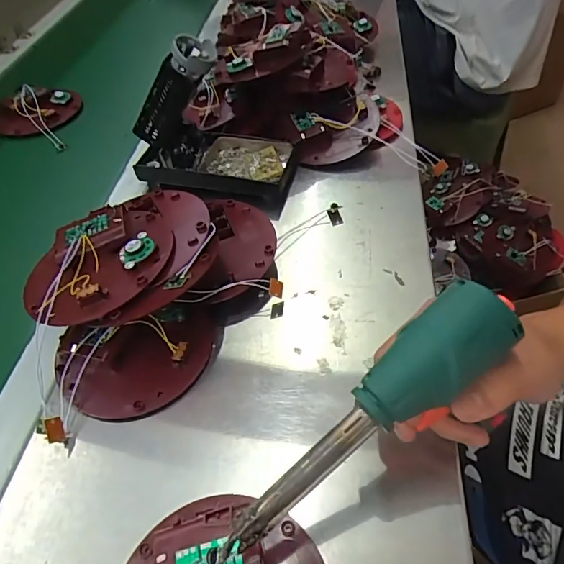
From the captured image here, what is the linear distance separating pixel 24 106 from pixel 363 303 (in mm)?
543

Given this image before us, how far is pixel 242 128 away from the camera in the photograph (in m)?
0.531

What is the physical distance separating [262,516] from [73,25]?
1.122 meters

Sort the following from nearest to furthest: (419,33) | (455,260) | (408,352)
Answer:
(408,352) → (455,260) → (419,33)

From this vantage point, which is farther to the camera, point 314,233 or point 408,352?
point 314,233

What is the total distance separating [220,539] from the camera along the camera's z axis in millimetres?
248

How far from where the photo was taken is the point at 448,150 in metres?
1.066

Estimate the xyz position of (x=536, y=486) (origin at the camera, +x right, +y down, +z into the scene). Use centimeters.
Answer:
(24.2, 19.5, 42.2)

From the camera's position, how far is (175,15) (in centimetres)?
102.1

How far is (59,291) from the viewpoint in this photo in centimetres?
33.4

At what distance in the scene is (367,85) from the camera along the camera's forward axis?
62.2 centimetres

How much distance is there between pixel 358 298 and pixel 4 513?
29.7 cm

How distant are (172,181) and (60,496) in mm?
314

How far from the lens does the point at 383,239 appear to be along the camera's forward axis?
42.5cm

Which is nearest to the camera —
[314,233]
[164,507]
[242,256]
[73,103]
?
[164,507]

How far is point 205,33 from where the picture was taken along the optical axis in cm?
76.8

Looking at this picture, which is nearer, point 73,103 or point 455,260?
point 73,103

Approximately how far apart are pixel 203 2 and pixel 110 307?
3.065 ft

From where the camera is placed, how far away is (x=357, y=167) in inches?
19.69

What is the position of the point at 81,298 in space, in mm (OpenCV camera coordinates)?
(-142, 11, 313)

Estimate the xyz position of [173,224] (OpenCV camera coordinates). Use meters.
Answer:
(-0.089, -0.047, 0.366)

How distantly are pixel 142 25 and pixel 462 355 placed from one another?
3.622ft

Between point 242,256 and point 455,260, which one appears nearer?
point 242,256
